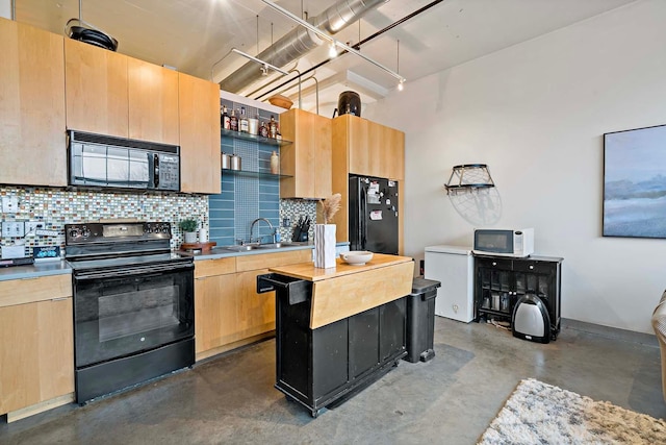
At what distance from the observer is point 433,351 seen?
115 inches

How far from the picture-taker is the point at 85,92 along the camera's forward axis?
241cm

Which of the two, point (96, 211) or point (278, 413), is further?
point (96, 211)

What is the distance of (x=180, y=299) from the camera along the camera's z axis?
2.61 metres

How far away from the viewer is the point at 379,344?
2477mm

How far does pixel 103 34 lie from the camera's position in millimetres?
2549

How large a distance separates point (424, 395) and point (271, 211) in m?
2.78

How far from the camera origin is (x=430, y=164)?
485 centimetres

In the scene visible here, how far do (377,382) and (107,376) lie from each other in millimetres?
2046

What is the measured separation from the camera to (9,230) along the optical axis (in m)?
2.34

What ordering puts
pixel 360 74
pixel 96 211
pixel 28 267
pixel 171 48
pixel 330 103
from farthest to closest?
pixel 330 103 → pixel 360 74 → pixel 171 48 → pixel 96 211 → pixel 28 267

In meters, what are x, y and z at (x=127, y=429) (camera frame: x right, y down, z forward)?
(-1.30, 1.31, 1.91)

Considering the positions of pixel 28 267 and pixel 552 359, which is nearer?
pixel 28 267

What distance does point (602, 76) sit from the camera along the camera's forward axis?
3387mm

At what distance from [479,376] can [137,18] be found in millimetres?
5041

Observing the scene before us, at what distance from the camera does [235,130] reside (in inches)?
137

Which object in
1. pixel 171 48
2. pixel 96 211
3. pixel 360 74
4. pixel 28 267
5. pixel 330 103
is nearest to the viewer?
pixel 28 267

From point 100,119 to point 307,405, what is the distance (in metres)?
2.75

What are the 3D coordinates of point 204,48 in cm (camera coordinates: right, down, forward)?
(-172, -233, 404)

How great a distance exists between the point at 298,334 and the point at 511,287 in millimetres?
2986

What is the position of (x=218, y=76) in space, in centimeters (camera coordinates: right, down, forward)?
(-188, -238, 492)

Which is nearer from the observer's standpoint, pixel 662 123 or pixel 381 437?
pixel 381 437

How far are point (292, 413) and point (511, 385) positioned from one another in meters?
1.74
